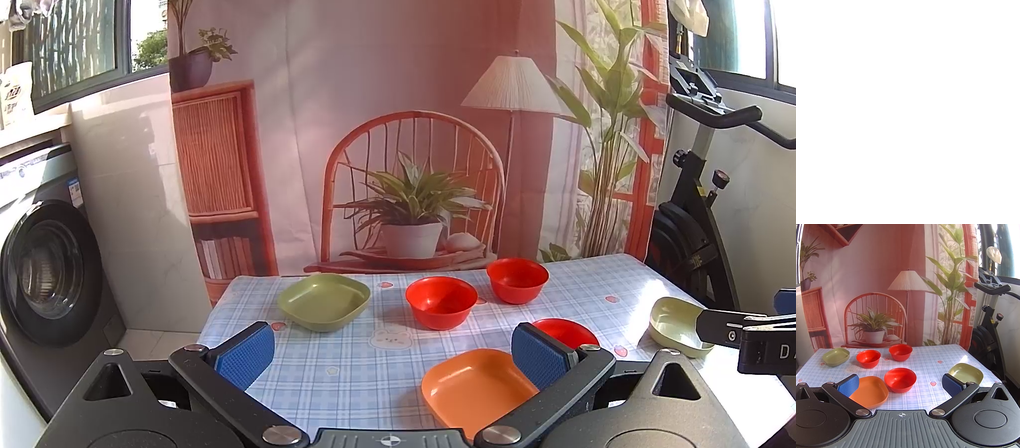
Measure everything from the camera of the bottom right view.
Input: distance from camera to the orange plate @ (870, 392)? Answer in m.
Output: 0.434 m or so.
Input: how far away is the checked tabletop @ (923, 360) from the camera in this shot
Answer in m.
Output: Its depth is about 0.642 m.
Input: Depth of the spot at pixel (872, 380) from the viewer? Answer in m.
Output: 0.473 m from the camera.
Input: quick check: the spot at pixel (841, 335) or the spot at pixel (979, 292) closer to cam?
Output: the spot at pixel (841, 335)
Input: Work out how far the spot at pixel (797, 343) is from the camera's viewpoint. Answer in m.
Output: 1.148 m, roughly.
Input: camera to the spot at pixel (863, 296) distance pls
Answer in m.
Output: The camera is 0.727 m from the spot at pixel (863, 296).
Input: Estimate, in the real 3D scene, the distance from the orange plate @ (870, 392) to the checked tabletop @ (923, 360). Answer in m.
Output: The distance is about 0.314 m.
